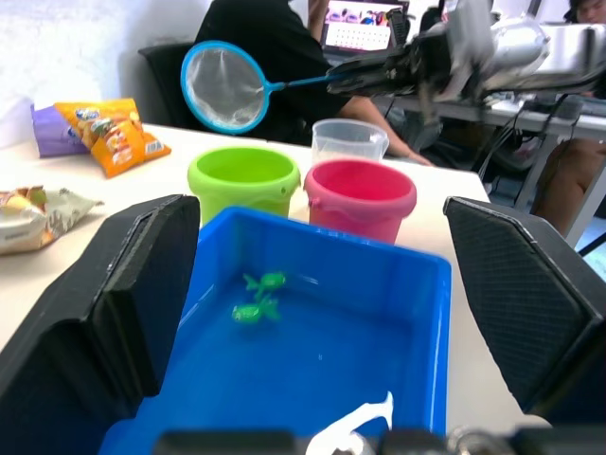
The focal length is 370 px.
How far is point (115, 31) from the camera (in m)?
0.834
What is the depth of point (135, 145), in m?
0.610
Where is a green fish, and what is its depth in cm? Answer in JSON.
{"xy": [272, 282], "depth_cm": 34.3}
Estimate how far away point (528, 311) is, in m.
0.066
